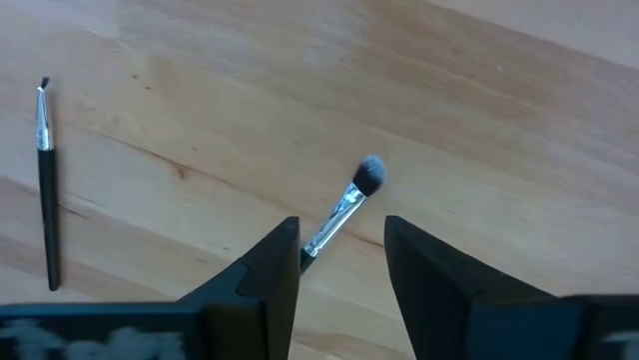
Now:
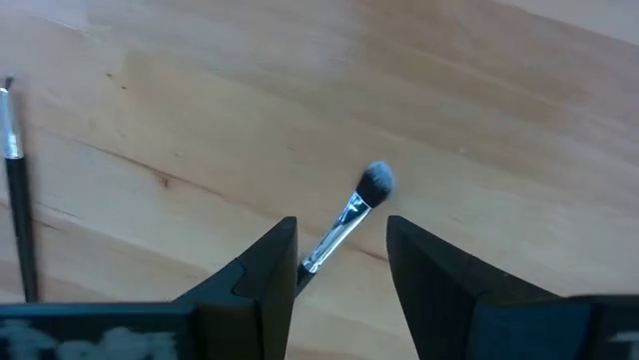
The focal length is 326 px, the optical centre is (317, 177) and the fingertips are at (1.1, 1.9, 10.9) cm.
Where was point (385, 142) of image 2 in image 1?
[378, 139]
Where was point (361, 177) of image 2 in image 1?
[358, 169]
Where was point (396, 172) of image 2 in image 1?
[388, 165]
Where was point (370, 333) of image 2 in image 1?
[368, 316]
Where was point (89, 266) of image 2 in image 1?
[108, 251]
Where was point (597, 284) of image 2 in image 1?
[578, 272]
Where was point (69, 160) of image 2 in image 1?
[95, 152]
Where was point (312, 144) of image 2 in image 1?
[312, 139]
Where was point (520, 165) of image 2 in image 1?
[502, 161]
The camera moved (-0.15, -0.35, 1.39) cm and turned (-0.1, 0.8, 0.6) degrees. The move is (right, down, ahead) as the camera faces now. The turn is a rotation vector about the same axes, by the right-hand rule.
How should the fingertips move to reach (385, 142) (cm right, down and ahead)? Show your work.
In image 1: (378, 139)
Lens distortion: small
Corrected for the turn = (378, 139) rotated by (0.1, -0.8, -0.6) degrees = (373, 138)
Parallax in x = 373 - 385 = -12 px
Pixels from centre = 373 - 317 = 56 px
Depth = (focal length × move right - pixels from centre × move ahead) / parallax = (326 × (-0.15) - 56 × 1.39) / (-12) = (-48.9 - 77.84) / (-12) = -126.74 / (-12) = 10.6 cm
Right of the camera = (x - centre x) × depth / focal length = (385 - 317) × 10.6 / 326 = 2.2 cm
Down from the camera = (y - centre y) × depth / focal length = (142 - 177) × 10.6 / 326 = -1.1 cm
From the fingertips = (right, down, depth) - fingertips = (2.2, -1.1, 10.6) - (1.1, 1.9, 10.9) = (1.1, -3.0, -0.3) cm
Between the fingers? no
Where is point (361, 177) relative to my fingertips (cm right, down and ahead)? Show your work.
In image 1: (358, 169)
Lens distortion: small
Corrected for the turn = (358, 169) rotated by (0.1, -0.8, -0.6) degrees = (353, 168)
Parallax in y = 168 - 177 = -9 px, too small to triangulate
Depth ≈ 11.8 cm
Right of the camera = (x - centre x) × depth / focal length = (361 - 317) × 11.8 / 326 = 1.6 cm
Down from the camera = (y - centre y) × depth / focal length = (177 - 177) × 11.8 / 326 = 0.0 cm
From the fingertips = (right, down, depth) - fingertips = (1.6, 0.0, 11.8) - (1.1, 1.9, 10.9) = (0.5, -1.9, 0.9) cm
Between the fingers? maybe
